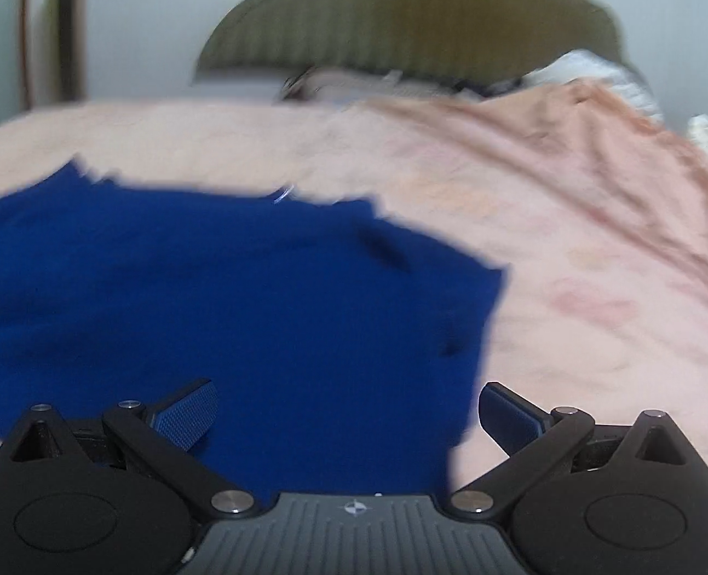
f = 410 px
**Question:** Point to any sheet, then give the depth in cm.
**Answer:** (605, 271), 30.5 cm

